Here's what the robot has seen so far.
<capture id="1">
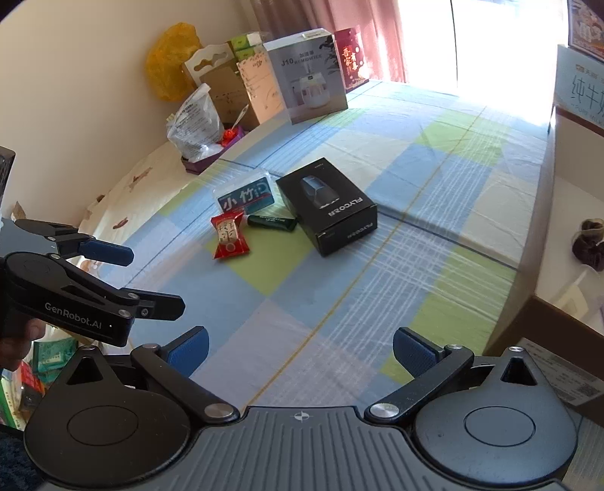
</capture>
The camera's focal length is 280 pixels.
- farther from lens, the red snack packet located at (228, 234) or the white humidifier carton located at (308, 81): The white humidifier carton.
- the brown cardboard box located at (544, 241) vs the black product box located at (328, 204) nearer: The brown cardboard box.
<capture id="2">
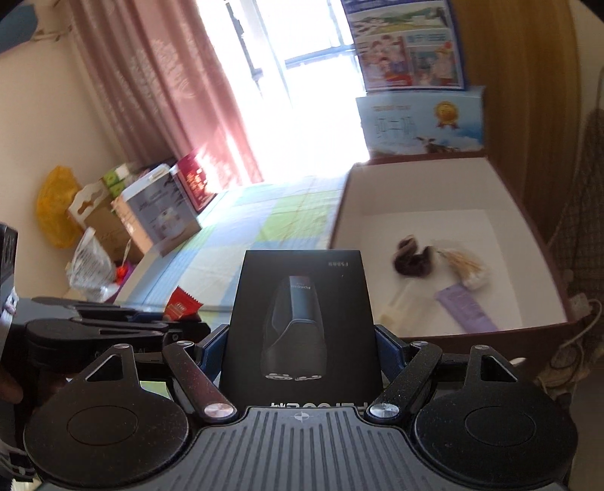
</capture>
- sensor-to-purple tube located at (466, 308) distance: 0.302 m.
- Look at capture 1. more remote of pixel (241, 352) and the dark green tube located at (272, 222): The dark green tube located at (272, 222).
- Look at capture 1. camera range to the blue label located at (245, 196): 0.384 m.
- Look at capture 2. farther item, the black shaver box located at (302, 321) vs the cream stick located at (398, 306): The cream stick.
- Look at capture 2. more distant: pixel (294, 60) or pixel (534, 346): Pixel (294, 60).
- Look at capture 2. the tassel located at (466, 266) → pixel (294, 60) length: 1.586 m.
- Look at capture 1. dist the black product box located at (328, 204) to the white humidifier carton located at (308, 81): 0.338 m.
